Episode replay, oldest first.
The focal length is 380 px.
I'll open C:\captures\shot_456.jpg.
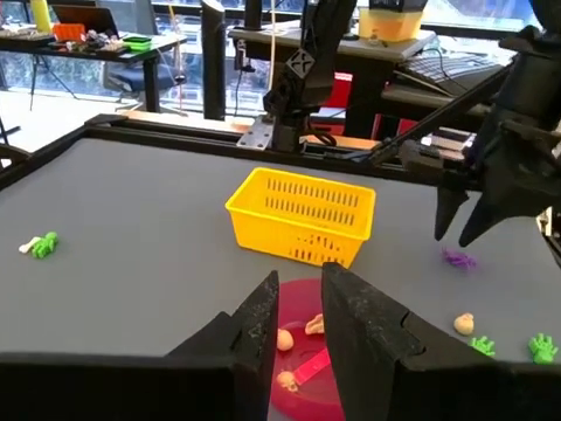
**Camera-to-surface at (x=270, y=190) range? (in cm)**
51 centimeters.

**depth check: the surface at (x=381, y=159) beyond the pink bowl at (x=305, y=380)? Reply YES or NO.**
YES.

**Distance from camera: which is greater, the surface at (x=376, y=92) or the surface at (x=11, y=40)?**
The surface at (x=11, y=40).

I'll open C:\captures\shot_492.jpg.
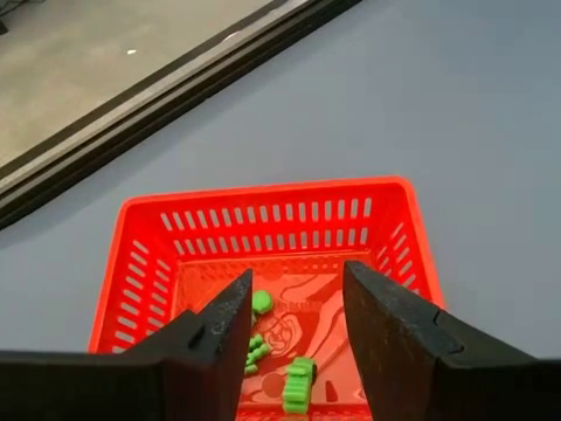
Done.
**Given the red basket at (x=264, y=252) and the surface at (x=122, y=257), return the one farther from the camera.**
The red basket at (x=264, y=252).

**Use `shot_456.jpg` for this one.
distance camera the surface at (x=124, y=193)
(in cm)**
53 centimeters.

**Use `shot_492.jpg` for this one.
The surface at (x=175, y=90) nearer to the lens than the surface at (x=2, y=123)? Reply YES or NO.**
YES.

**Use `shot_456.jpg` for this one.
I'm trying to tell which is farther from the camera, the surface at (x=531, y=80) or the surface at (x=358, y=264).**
The surface at (x=358, y=264).

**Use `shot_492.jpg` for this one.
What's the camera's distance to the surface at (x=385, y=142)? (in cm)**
29 centimeters.

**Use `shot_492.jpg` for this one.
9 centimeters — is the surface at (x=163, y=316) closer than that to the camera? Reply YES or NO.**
NO.

